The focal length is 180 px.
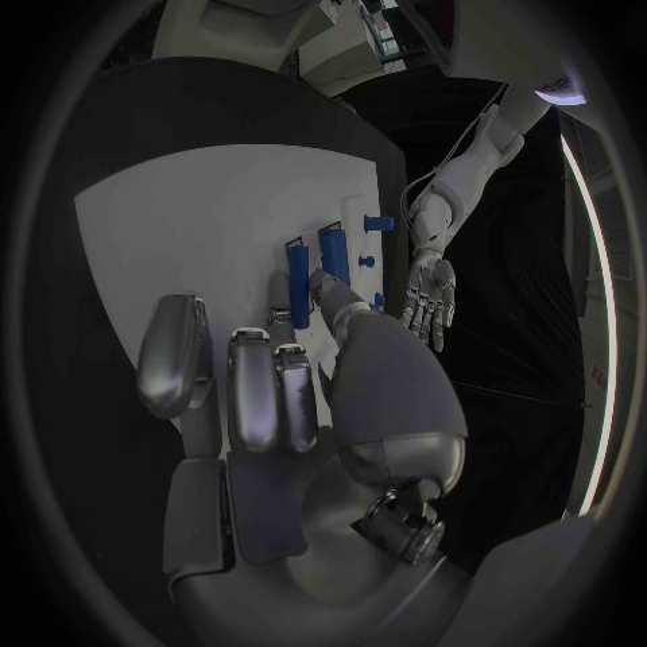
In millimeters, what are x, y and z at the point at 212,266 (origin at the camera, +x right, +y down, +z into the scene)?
(-67, -28, 101)

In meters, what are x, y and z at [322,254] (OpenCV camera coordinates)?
(0.004, -0.050, 0.160)

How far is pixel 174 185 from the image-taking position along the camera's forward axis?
7.3 centimetres

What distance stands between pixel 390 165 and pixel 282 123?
1.220ft

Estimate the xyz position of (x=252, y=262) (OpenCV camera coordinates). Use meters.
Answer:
(-0.048, -0.035, 0.125)

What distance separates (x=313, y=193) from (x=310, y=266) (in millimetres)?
65

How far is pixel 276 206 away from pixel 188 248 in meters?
0.076

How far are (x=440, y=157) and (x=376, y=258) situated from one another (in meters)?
1.208

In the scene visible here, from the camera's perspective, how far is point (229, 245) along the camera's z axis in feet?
0.357

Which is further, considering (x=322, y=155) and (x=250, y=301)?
(x=322, y=155)

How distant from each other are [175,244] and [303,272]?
8.9 cm

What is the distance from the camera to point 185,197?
3.13 inches

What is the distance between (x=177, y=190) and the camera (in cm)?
7.5

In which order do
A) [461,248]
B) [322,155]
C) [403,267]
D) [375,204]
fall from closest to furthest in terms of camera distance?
1. [322,155]
2. [375,204]
3. [403,267]
4. [461,248]

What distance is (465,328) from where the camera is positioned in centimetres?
66.8

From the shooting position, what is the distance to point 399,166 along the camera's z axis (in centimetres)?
45.4

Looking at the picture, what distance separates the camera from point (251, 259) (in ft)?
0.407

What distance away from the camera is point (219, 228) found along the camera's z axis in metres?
0.101

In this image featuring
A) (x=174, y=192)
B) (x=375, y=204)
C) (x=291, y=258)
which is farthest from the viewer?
(x=375, y=204)

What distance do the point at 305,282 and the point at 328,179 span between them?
11.5cm

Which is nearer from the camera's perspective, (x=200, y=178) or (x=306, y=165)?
(x=200, y=178)

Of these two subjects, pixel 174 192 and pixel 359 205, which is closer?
pixel 174 192

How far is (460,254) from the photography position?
68.7 centimetres
